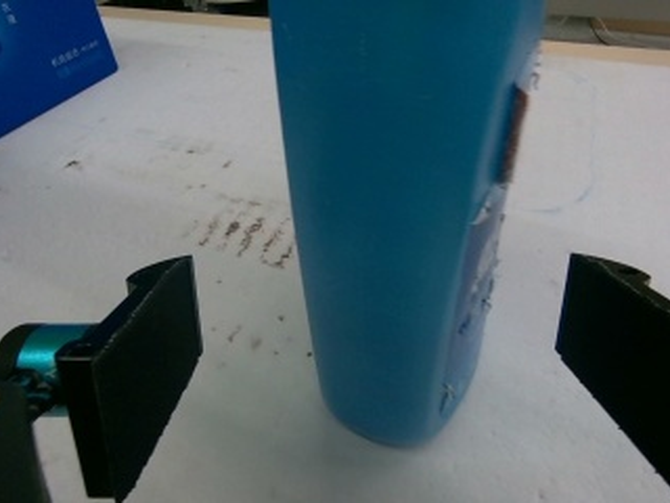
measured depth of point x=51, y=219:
10 inches
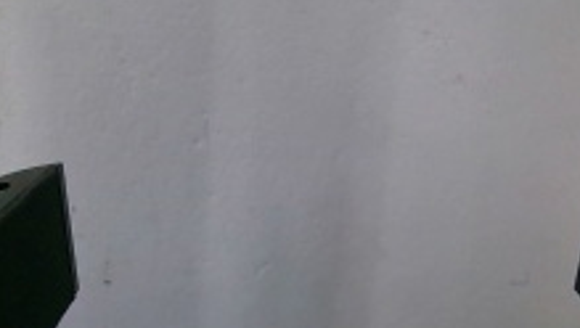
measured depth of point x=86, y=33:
8 inches
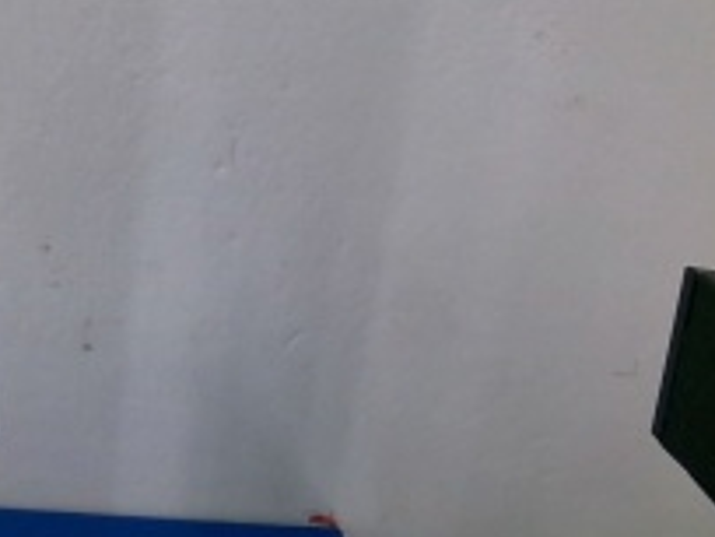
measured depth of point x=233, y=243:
8 inches
